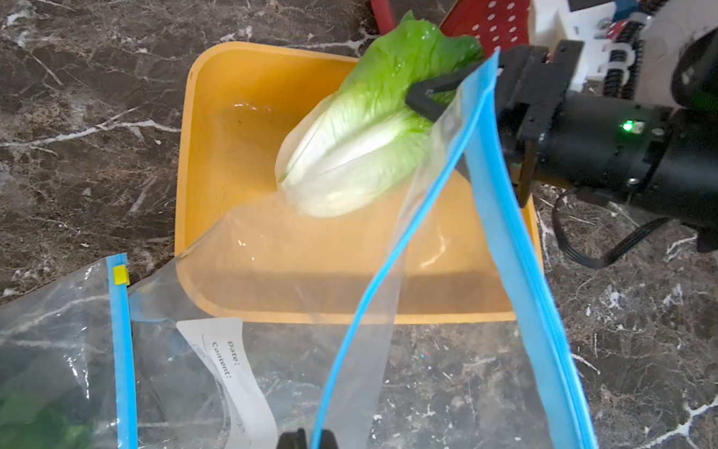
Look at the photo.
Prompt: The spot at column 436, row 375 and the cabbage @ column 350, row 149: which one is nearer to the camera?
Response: Pretty sure it's the cabbage @ column 350, row 149.

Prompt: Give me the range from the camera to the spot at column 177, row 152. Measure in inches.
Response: I'd say 14.2 inches.

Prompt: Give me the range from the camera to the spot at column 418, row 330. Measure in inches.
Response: It's 15.9 inches away.

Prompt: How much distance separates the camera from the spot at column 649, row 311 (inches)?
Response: I'd say 20.8 inches.

